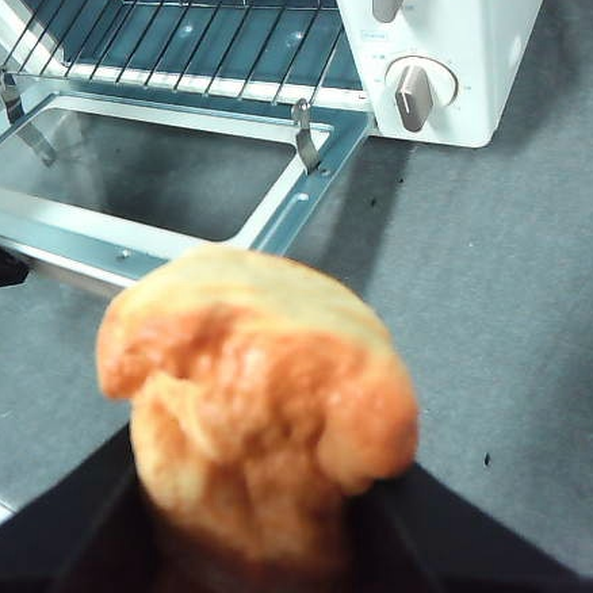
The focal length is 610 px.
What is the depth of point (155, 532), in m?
0.084
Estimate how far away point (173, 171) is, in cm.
45.4
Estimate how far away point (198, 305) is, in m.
0.081
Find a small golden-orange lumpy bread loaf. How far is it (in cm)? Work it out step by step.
Location: (253, 397)
Edge pixels: (130, 419), (417, 419)
Size in the image = 417 - 130 = 287 px
Actual size ~ 3.8 cm
Depth = focal length * actual size / size in the image = 610 * 3.8 / 287 = 8.1 cm
